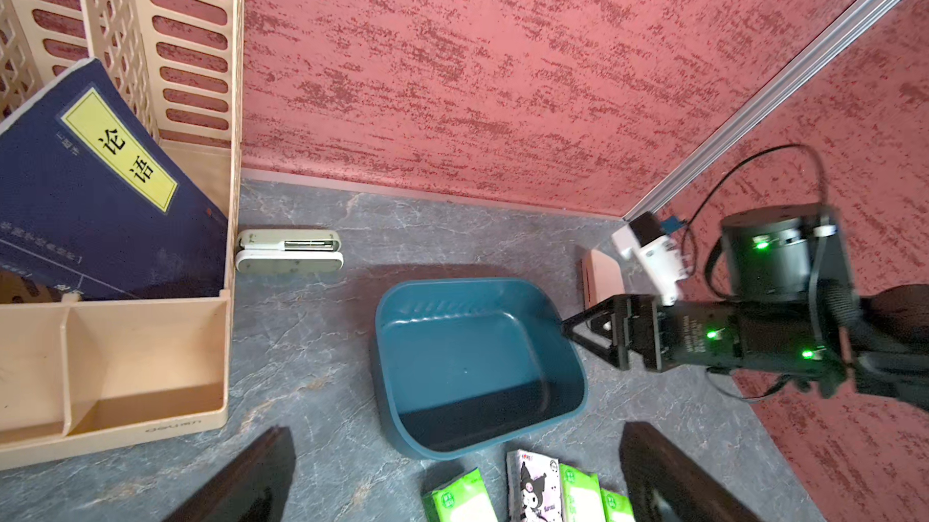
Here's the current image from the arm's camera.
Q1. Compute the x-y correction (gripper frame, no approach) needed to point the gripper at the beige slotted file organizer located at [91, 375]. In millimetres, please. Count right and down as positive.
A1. [-254, 94]

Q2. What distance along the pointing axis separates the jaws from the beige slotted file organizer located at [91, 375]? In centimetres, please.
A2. 11.3

